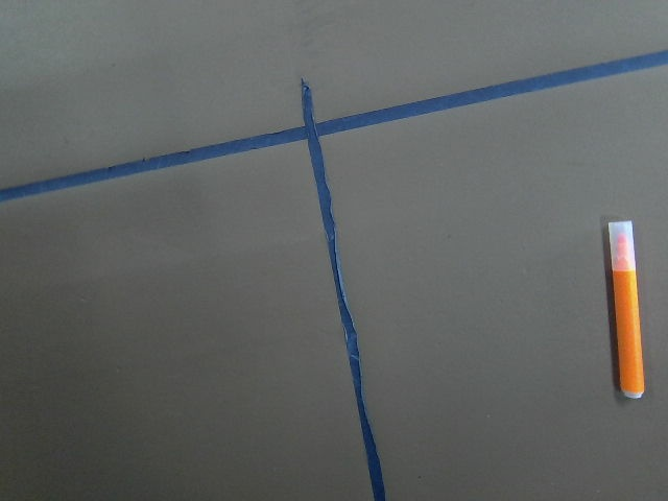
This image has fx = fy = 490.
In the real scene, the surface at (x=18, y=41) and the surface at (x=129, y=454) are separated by 35.0cm, point to point.
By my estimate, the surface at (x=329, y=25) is 36.7cm from the camera.
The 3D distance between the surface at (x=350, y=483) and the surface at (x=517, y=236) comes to 24.0cm.
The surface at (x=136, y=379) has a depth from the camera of 40.4cm.
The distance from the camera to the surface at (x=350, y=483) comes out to 39.8cm.
